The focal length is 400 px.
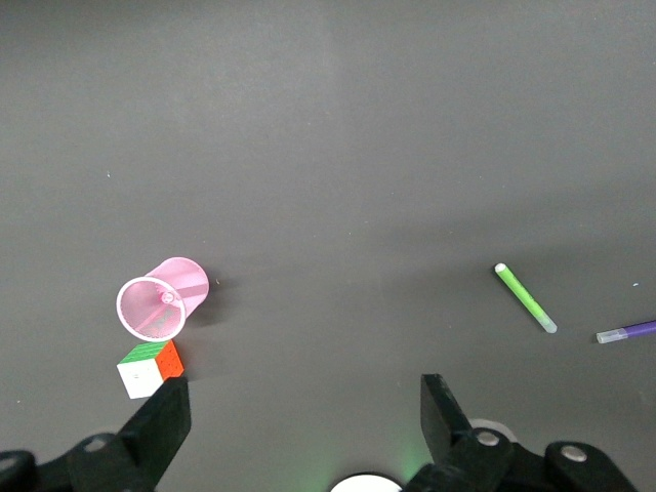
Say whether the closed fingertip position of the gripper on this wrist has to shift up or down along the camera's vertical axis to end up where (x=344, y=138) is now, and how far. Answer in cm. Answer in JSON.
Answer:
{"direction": "up", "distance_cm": 20.8}

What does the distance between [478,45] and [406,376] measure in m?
0.468

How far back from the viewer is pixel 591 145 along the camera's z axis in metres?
0.503

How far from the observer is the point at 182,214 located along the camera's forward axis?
562mm

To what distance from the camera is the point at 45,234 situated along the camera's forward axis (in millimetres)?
582

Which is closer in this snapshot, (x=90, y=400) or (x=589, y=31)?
(x=589, y=31)

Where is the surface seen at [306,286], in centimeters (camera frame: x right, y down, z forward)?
(-3.5, 5.3, 58.1)

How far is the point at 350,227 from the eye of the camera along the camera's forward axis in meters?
0.552

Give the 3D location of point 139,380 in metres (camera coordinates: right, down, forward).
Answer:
(-0.277, 0.189, 0.572)

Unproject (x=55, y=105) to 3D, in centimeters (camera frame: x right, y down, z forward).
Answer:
(-37.0, -19.5, 52.9)

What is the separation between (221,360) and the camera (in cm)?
62.5

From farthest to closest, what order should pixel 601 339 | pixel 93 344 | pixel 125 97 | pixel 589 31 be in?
pixel 93 344
pixel 601 339
pixel 125 97
pixel 589 31

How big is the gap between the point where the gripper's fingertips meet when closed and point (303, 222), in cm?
40.4

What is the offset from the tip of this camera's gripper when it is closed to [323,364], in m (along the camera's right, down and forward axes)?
(-0.002, 0.114, 0.451)

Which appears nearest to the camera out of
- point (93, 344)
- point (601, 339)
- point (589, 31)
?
point (589, 31)

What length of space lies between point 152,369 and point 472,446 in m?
0.561

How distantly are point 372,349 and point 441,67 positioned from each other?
0.400 metres

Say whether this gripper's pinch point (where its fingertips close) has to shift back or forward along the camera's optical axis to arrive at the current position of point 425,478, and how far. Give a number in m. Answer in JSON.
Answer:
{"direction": "back", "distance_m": 0.081}

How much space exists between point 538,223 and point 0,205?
76.4 centimetres

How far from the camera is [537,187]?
522 mm

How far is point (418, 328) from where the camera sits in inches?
23.19

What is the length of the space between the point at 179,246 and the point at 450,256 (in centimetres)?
38.7

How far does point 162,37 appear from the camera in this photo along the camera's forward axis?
1.633 feet

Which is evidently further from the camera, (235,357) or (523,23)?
(235,357)

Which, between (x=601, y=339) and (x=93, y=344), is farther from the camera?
(x=93, y=344)

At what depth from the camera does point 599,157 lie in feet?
1.663

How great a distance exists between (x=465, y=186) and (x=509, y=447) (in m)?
0.466
